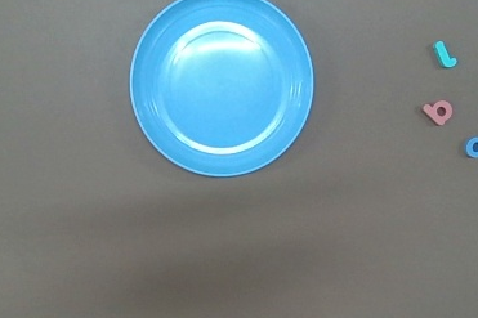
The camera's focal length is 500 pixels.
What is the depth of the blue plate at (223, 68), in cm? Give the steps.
Real size: about 19.7 cm
Edges: (130, 82), (312, 82)
Size in the image = 312 - 130 = 182 px
Depth = focal length * real size / size in the image = 500 * 19.7 / 182 = 54.1 cm
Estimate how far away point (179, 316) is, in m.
0.620
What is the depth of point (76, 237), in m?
0.593
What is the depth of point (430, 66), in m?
0.566
